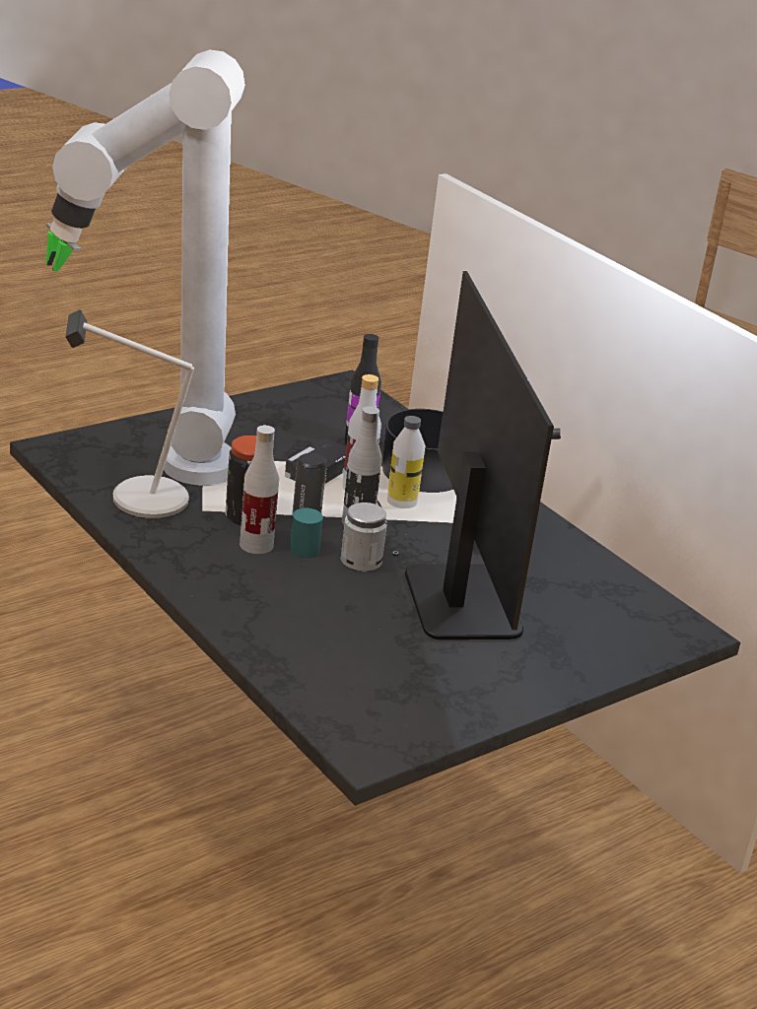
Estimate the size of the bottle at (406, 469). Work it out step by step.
Physical size ≈ 18.1 cm
Edges: (401, 508), (413, 416)
Size in pixels = √((413 − 401)² + (508 − 416)²) = 93 px
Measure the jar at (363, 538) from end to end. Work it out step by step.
Physical size ≈ 12.0 cm
Edges: (359, 571), (368, 503)
Size in pixels = √((368 − 359)² + (571 − 503)²) = 69 px
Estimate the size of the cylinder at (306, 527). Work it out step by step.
Physical size ≈ 8.5 cm
Edges: (303, 557), (308, 509)
Size in pixels = √((308 − 303)² + (557 − 509)²) = 48 px
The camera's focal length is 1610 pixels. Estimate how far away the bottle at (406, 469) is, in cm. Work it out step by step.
Distance from the camera = focal length × physical size ÷ size in pixels = 1610 × 18.1 ÷ 93 = 313.3 cm
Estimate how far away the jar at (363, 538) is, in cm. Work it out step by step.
Distance from the camera = focal length × physical size ÷ size in pixels = 1610 × 12.0 ÷ 69 = 280.0 cm
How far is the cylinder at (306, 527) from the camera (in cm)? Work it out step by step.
Distance from the camera = focal length × physical size ÷ size in pixels = 1610 × 8.5 ÷ 48 = 285.1 cm
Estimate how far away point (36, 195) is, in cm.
594.4
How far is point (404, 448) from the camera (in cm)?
295.2
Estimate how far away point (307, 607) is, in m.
2.690
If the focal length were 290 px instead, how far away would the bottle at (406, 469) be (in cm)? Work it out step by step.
Distance from the camera = focal length × physical size ÷ size in pixels = 290 × 18.1 ÷ 93 = 56.4 cm
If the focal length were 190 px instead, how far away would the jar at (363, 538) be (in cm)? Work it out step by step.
Distance from the camera = focal length × physical size ÷ size in pixels = 190 × 12.0 ÷ 69 = 33.0 cm
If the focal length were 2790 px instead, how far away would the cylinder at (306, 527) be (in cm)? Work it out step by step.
Distance from the camera = focal length × physical size ÷ size in pixels = 2790 × 8.5 ÷ 48 = 494.1 cm
